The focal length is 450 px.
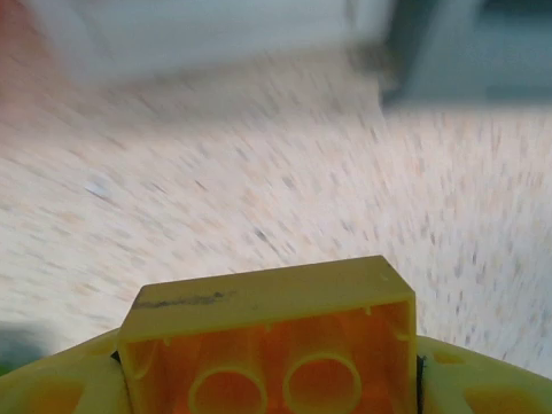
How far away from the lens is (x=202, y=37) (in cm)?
15.5

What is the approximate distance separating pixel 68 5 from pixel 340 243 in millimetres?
142

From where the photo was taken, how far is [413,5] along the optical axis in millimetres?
148

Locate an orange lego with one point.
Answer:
(271, 315)

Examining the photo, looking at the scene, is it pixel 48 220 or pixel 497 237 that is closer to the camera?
pixel 48 220

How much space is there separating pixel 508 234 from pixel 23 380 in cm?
21.4

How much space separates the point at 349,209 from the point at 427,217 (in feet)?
0.13

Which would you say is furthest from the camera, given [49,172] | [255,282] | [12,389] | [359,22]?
[49,172]

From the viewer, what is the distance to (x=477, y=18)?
0.464 ft

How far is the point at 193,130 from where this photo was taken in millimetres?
193

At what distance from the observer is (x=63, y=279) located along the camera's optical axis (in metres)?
0.19

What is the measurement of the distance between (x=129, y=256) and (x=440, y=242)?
14.3 centimetres

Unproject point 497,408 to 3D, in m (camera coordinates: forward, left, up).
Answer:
(0.070, -0.035, -0.032)

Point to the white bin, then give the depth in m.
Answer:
(193, 13), 0.148 m

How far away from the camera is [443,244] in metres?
0.21

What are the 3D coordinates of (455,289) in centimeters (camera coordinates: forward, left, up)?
(21.6, -8.6, -4.0)

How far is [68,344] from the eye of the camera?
19.3 cm

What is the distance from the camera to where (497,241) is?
21.8 centimetres

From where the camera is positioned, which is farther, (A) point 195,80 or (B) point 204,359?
(A) point 195,80
